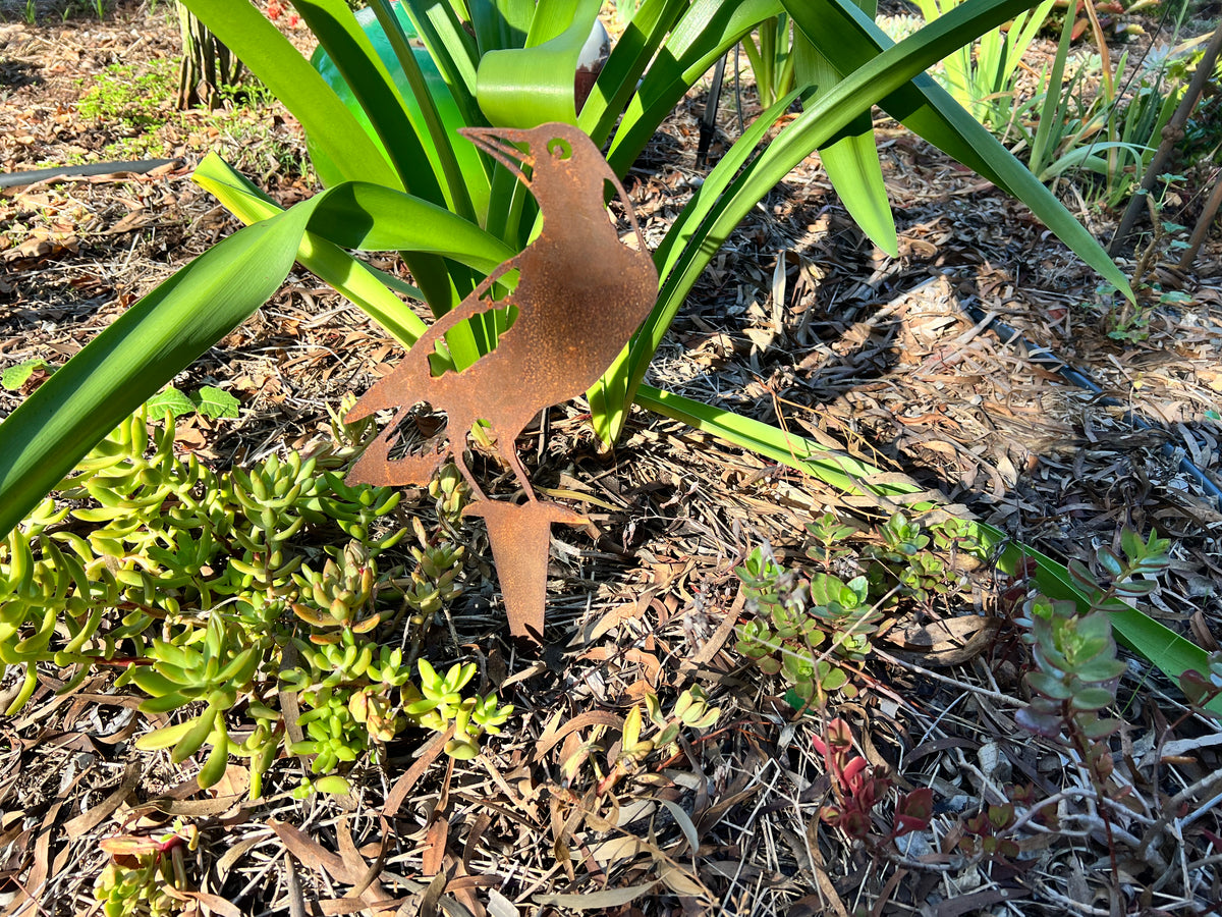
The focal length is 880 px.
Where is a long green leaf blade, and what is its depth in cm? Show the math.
Position in the image: (850, 153)
Edges: (799, 31), (892, 256)
Apparent span = √((892 − 799)² + (256 − 31)²) = 243 px
Actual span ≈ 16.0 cm
Distance from the camera = focal length × actual span / apparent span = 880 × 16.0 / 243 = 57.9 cm
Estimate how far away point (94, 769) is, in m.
0.494
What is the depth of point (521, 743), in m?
0.505
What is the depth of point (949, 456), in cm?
68.7
